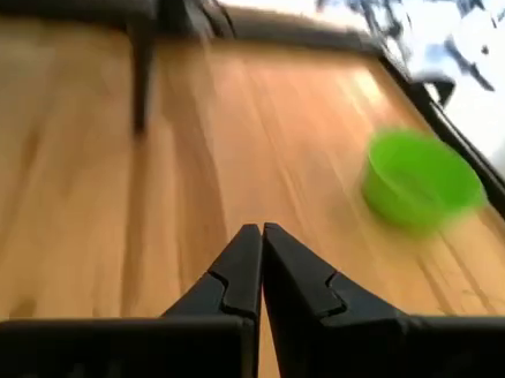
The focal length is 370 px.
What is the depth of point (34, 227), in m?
0.302
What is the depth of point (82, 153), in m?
0.369
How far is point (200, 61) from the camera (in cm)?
53.6
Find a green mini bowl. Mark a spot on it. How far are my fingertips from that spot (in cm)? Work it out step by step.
Where the fingertips would meet: pixel (265, 238), depth: about 10.9 cm
Green mini bowl: pixel (422, 187), depth: about 42.3 cm
Ahead = object depth - fingertip depth = 42.3 - 10.9 = 31.4 cm
Right of the fingertips: about 21.0 cm
Down from the fingertips: about -0.5 cm
Total distance = sqrt(ahead^2 + right^2 + down^2) = sqrt(31.4^2 + 21.0^2 + (-0.5)^2) = 37.8 cm
